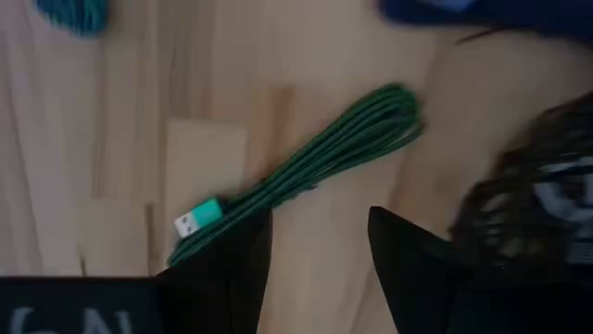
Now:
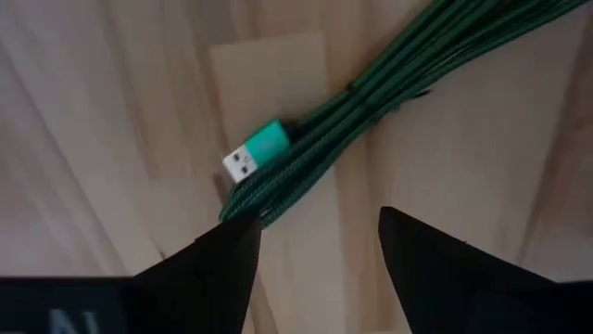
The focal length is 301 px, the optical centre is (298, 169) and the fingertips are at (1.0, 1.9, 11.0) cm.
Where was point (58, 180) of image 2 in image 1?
[11, 187]
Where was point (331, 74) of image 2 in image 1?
[246, 170]
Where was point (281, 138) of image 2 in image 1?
[217, 210]
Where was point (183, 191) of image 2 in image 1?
[119, 214]
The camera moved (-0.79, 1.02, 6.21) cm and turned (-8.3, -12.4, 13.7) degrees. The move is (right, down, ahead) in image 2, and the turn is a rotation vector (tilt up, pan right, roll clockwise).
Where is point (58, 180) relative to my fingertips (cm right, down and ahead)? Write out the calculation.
Same point in image 1: (11, 187)
Lens distortion: small
With the camera's turn undone = (11, 187) rotated by (8.3, 12.4, -13.7) degrees = (123, 194)
Parallax in x = 123 − 58 = 65 px
Pixels from centre = 123 − 298 = -175 px
Depth = (focal length × move right − pixels from centre × move ahead) ÷ parallax = (301 × (-0.79) − (-175) × 6.21) ÷ 65 = (-237.79 − (-1086.75)) ÷ 65 = 848.96 ÷ 65 = 13.1 cm
Right of the camera ≈ -10.6 cm
Down from the camera ≈ 0.5 cm
Offset = (right, down, depth) − fingertips = (-10.6, 0.5, 13.1) − (1.0, 1.9, 11.0) = (-11.6, -1.4, 2.1) cm
Is that point where the fingertips would close? no
